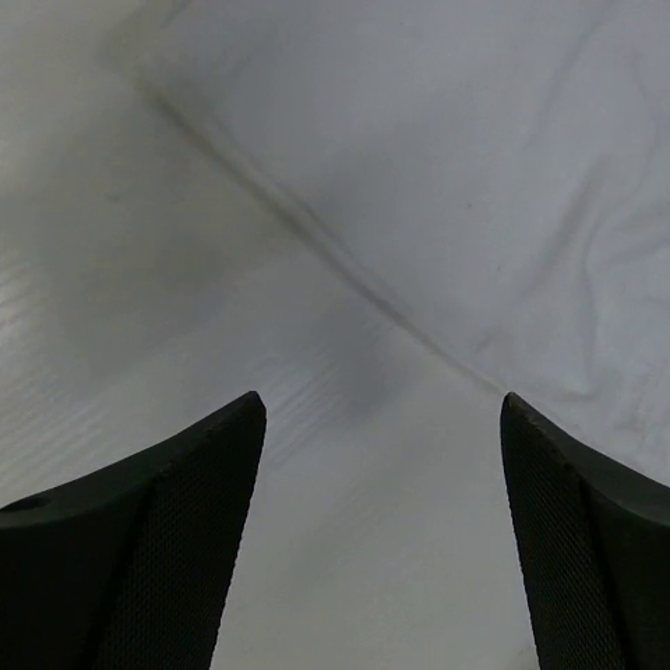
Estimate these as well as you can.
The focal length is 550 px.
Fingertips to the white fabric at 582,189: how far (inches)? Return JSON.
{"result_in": 6.3}

